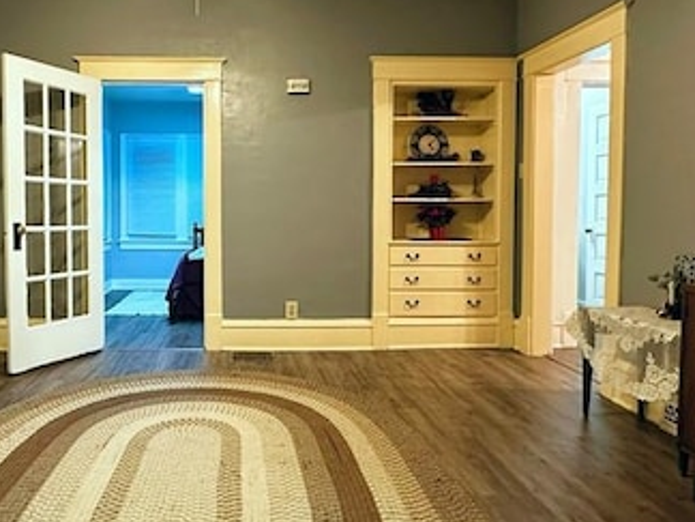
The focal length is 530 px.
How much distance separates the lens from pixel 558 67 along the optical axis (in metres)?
3.57

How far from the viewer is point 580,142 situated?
4.11 meters

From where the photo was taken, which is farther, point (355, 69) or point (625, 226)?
point (355, 69)

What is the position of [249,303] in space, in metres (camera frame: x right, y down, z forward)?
(-0.75, 0.30, 3.77)

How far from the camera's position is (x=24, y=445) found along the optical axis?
1.99 meters

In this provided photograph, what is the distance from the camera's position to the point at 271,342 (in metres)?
3.81

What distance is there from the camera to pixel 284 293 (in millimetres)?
3818

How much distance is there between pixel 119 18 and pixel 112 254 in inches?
147

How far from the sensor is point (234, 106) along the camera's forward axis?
3.61 m

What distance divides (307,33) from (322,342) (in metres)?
2.21

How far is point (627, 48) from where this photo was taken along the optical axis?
290 cm

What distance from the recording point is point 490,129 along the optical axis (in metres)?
4.13

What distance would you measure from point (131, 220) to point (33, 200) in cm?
342

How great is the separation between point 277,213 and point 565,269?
2.08 m

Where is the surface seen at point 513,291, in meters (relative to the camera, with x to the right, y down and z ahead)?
(1.11, 0.19, 4.09)

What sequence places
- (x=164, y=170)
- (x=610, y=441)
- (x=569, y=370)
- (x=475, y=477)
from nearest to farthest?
(x=475, y=477) < (x=610, y=441) < (x=569, y=370) < (x=164, y=170)

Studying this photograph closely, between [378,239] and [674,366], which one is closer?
[674,366]

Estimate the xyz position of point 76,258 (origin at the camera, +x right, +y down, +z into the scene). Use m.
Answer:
(-1.89, -0.02, 3.35)

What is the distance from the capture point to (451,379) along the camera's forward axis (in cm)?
332

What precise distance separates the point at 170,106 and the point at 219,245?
11.8 feet

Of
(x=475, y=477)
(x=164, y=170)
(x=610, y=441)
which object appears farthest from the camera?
(x=164, y=170)

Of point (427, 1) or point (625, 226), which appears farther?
point (427, 1)

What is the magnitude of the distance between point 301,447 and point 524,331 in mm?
2258
